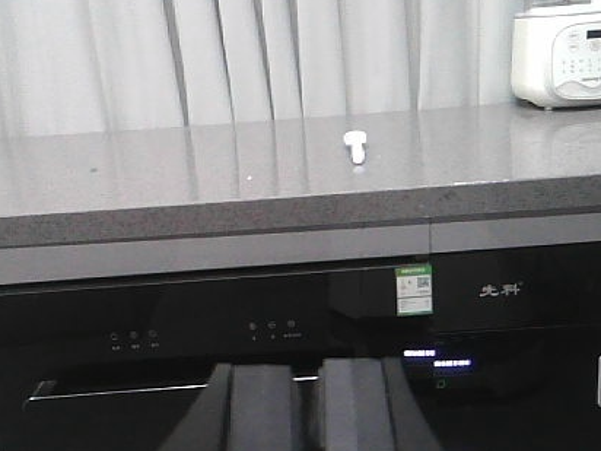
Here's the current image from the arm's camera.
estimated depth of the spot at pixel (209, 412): 0.10 m
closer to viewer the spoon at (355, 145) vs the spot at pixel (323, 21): the spoon at (355, 145)
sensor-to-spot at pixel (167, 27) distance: 1.45 m
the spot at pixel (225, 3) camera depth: 1.40 m
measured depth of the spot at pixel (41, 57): 1.46 m
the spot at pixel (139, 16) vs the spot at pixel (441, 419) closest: the spot at pixel (441, 419)
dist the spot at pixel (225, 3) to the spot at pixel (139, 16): 0.18 m
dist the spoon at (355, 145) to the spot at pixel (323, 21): 0.46 m
